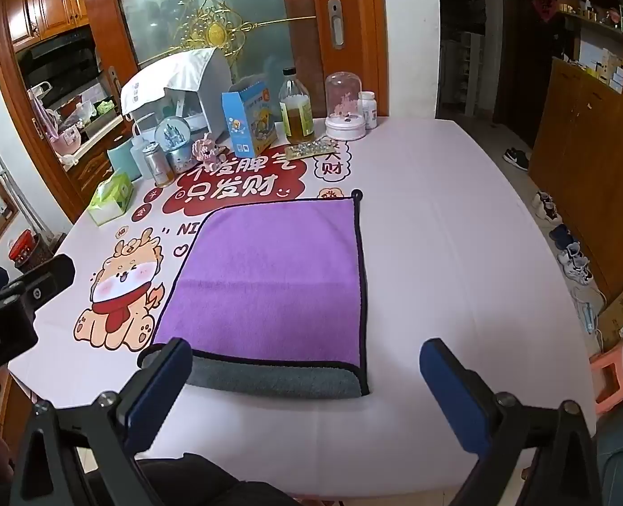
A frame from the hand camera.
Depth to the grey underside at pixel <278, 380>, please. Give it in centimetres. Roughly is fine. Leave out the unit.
28
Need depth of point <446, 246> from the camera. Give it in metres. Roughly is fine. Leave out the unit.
0.40
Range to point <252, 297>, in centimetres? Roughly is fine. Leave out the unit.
37
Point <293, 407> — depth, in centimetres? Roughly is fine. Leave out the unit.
27
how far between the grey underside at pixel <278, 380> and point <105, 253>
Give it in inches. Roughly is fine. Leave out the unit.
19
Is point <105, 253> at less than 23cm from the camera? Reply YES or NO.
NO
